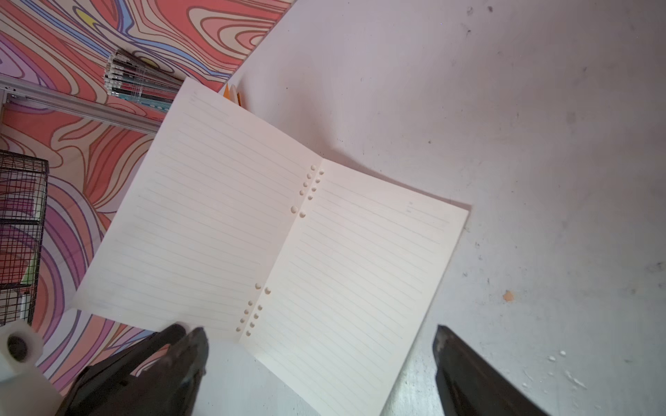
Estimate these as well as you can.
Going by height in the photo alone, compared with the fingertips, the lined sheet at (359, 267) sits higher.
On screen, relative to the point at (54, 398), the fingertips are higher.
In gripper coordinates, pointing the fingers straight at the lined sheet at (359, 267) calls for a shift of 0.035 m right and 0.069 m down.
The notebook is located 0.190 m from the end effector's fingertips.
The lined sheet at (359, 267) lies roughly 0.147 m from the fingertips.
